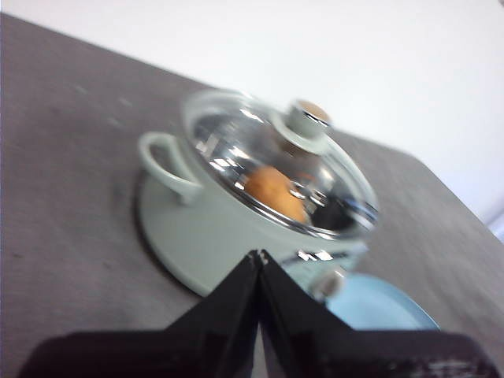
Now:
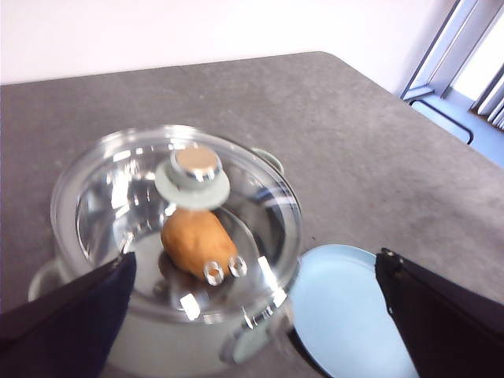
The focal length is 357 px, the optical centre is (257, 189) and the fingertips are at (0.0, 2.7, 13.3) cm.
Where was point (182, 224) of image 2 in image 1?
[266, 175]
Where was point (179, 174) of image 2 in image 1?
[298, 112]
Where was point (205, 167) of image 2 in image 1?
[317, 116]
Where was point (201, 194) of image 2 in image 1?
[304, 139]
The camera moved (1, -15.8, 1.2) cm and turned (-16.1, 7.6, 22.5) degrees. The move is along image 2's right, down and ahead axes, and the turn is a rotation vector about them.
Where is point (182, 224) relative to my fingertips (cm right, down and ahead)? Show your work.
Same point in image 1: (266, 175)
Lens distortion: small
With the camera's turn undone = (266, 175) rotated by (16.1, -7.6, -22.5) degrees = (192, 80)
Parallax in y = 80 − 224 = -144 px
Pixels from centre = 80 − 189 = -109 px
Depth = (focal length × move down − pixels from centre × move ahead) ÷ parallax = (357 × (-15.8) − (-109) × 1.2) ÷ (-144) = (-5640.6 − (-130.8)) ÷ (-144) = -5509.8 ÷ (-144) = 38.3 cm
Right of the camera = (x − centre x) × depth ÷ focal length = (182 − 257) × 38.3 ÷ 357 = -8.0 cm
Down from the camera = (y − centre y) × depth ÷ focal length = (224 − 189) × 38.3 ÷ 357 = 3.8 cm
Offset = (right, down, depth) − fingertips = (-8.0, 3.8, 38.3) − (0.0, 2.7, 13.3) = (-8.0, 1.1, 25.0) cm
Is that point where the fingertips would close? no
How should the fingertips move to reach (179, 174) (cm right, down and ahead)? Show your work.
Same point in image 1: (298, 112)
Lens distortion: small
With the camera's turn undone = (298, 112) rotated by (16.1, -7.6, -22.5) degrees = (196, -2)
Parallax in y = -2 − 174 = -176 px
Pixels from centre = -2 − 189 = -191 px
Depth = (focal length × move down − pixels from centre × move ahead) ÷ parallax = (357 × (-15.8) − (-191) × 1.2) ÷ (-176) = (-5640.6 − (-229.2)) ÷ (-176) = -5411.4 ÷ (-176) = 30.7 cm
Right of the camera = (x − centre x) × depth ÷ focal length = (179 − 257) × 30.7 ÷ 357 = -6.7 cm
Down from the camera = (y − centre y) × depth ÷ focal length = (174 − 189) × 30.7 ÷ 357 = -1.3 cm
Offset = (right, down, depth) − fingertips = (-6.7, -1.3, 30.7) − (0.0, 2.7, 13.3) = (-6.7, -4.0, 17.4) cm
Is that point where the fingertips would close? no
